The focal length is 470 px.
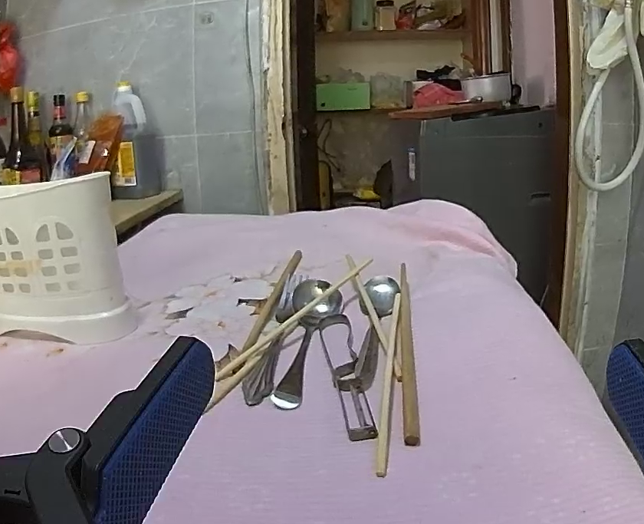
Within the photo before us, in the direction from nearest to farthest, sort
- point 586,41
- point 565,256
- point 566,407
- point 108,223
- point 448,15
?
point 566,407
point 108,223
point 586,41
point 565,256
point 448,15

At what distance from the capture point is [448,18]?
2.037 metres

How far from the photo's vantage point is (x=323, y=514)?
19.0 cm

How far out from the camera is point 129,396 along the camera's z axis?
3.57 inches

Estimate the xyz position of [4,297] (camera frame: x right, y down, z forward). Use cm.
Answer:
(-28.6, 4.0, 35.1)

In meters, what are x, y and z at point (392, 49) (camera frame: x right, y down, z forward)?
(0.328, -1.042, 2.138)

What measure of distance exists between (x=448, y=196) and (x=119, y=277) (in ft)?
3.802

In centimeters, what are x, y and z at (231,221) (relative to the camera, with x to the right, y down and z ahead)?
(-13.2, -5.7, 68.0)

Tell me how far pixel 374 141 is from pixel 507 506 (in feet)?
7.330

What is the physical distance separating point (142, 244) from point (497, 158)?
1098 mm

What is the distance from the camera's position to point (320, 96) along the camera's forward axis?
208.5 centimetres

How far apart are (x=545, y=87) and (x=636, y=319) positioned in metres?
0.960

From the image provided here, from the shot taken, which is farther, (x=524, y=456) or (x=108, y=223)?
(x=108, y=223)

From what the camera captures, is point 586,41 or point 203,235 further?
point 586,41

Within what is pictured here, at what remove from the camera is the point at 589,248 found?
101.8 cm

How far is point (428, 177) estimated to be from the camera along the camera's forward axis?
135.3 cm

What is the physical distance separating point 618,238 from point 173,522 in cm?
114.6

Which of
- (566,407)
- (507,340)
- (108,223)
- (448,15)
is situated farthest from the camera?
(448,15)

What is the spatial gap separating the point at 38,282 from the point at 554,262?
1231 millimetres

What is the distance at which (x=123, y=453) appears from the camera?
76mm

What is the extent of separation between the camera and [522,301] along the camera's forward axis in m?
0.364

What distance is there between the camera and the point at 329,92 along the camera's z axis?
6.818 ft

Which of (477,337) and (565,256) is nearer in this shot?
(477,337)
